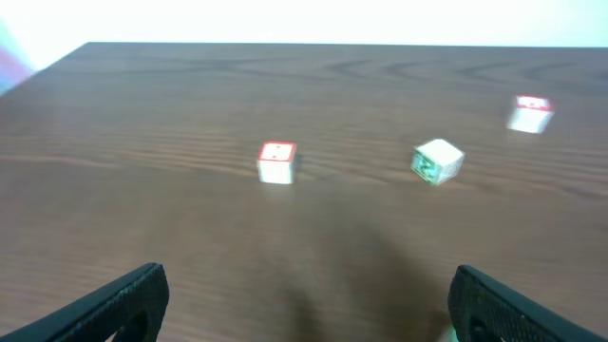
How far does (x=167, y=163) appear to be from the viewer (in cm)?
34.7

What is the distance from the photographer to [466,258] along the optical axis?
25.0 cm

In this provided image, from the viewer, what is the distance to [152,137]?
385 mm

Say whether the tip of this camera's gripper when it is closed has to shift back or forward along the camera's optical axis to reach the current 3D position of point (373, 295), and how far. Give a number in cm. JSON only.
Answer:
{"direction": "forward", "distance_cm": 13.6}

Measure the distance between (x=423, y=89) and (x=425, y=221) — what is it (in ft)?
0.777

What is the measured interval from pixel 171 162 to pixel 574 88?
1.780 ft

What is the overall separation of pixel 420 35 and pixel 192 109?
0.418m

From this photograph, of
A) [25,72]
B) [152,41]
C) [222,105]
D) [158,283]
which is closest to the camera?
[158,283]

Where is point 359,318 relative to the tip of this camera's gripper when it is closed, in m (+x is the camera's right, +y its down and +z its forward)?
(0.039, 0.072, 0.125)

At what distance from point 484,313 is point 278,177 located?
24.8 centimetres

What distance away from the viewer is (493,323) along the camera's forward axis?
0.243ft

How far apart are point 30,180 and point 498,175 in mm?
502

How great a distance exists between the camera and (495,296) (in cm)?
7.3

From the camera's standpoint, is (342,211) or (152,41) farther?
(152,41)

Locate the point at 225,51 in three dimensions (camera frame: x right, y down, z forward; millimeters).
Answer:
(-148, -218, 561)

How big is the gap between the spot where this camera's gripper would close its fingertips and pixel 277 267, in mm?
164

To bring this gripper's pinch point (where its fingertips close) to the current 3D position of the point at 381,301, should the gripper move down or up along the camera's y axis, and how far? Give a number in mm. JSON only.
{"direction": "down", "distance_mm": 63}

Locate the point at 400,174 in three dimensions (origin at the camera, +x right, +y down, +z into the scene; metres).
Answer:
(0.098, 0.003, 0.322)

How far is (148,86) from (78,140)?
0.453ft

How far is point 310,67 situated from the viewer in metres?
0.500

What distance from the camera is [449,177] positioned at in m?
0.316

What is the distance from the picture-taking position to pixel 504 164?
0.325 metres

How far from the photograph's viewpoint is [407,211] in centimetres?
28.7

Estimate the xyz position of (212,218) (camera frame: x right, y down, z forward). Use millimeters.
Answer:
(-89, 44, 290)

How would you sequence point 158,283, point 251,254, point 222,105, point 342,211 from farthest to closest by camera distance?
point 222,105, point 342,211, point 251,254, point 158,283

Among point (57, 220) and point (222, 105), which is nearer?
point (57, 220)

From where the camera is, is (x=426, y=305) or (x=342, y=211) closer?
(x=426, y=305)
